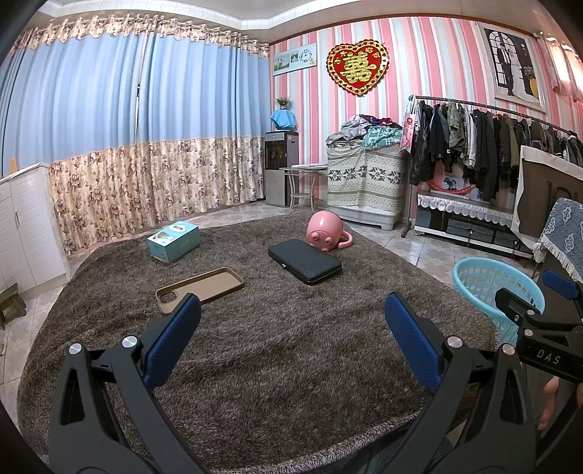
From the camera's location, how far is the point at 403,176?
194.4 cm

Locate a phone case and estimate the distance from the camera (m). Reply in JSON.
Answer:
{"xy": [200, 288], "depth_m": 0.351}

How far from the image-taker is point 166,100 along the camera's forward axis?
6.203 feet

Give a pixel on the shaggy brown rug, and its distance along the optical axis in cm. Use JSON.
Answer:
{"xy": [273, 346], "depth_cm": 23.2}

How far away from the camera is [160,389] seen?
0.16 metres

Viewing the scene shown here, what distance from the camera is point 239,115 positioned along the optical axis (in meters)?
2.67

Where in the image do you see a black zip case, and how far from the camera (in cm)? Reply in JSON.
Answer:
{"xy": [304, 261], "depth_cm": 41.6}

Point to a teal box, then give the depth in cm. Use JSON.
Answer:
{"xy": [174, 241], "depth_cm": 43.2}

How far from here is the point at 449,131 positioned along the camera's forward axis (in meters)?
1.44

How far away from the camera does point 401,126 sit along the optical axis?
6.387 feet

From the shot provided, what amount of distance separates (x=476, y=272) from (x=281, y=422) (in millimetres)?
541

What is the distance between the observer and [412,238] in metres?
1.89

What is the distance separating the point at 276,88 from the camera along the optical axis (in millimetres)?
2908

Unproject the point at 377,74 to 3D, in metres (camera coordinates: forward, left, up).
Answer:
(2.016, -1.005, 1.840)

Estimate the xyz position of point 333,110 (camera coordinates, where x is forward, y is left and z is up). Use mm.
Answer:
(2523, -530, 1534)

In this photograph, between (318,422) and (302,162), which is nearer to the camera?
(318,422)

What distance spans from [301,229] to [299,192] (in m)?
2.47

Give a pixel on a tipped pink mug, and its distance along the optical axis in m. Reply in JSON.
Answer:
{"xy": [324, 232], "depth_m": 0.465}

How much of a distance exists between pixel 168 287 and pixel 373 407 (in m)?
0.35

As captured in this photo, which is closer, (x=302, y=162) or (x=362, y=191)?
(x=362, y=191)

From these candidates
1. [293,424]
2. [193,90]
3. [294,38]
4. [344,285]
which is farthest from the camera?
[294,38]

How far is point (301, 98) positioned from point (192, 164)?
1.71 metres
